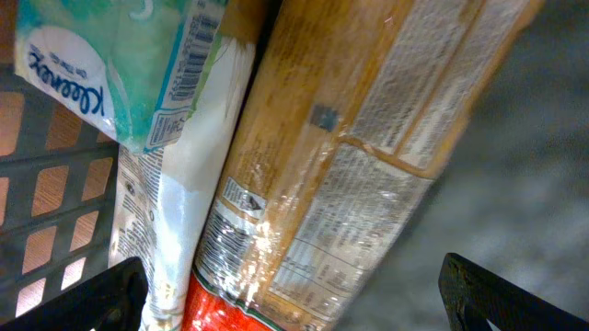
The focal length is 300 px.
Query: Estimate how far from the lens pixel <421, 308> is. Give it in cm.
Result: about 16 centimeters
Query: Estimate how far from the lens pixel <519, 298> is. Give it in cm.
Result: about 7 centimeters
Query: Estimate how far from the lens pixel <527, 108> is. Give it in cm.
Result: about 13 centimeters
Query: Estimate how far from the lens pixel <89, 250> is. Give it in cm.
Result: about 17 centimeters
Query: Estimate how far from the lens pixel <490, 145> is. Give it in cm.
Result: about 14 centimeters
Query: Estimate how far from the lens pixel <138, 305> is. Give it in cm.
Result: about 9 centimeters
